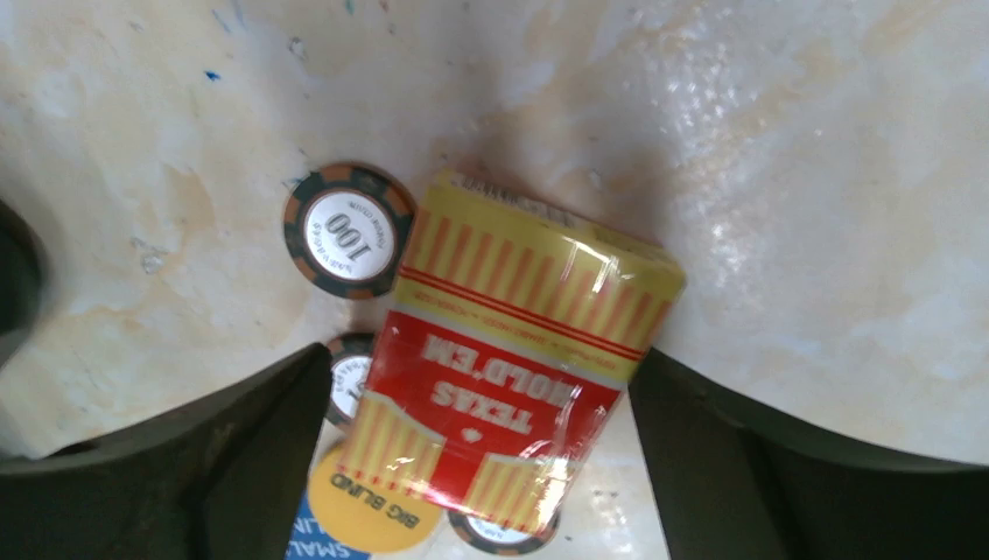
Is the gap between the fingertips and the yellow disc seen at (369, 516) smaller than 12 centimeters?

Yes.

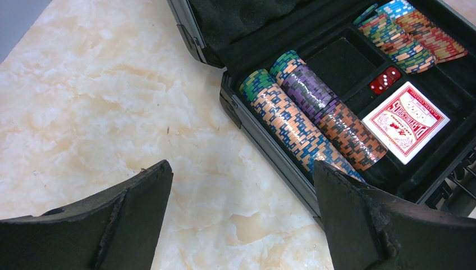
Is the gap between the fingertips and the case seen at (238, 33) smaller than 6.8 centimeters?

No.

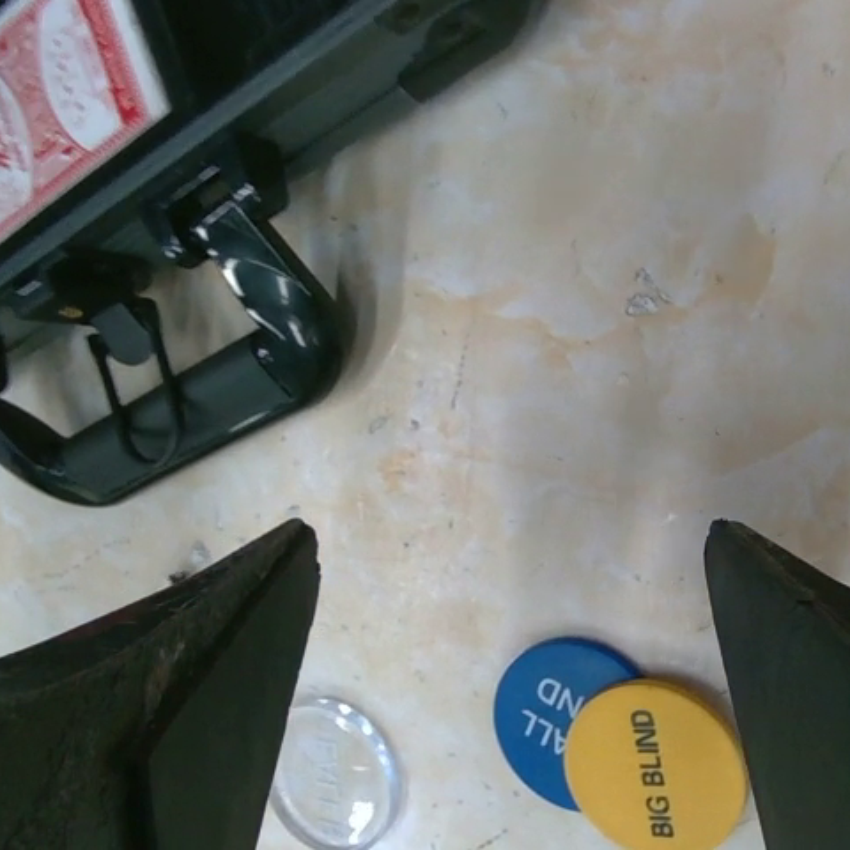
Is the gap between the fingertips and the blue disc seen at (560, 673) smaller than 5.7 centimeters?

No.

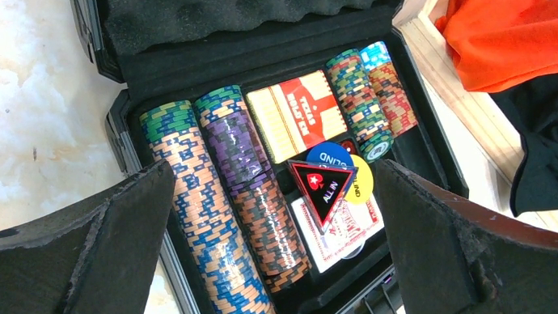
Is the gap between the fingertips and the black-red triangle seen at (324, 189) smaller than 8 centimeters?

No.

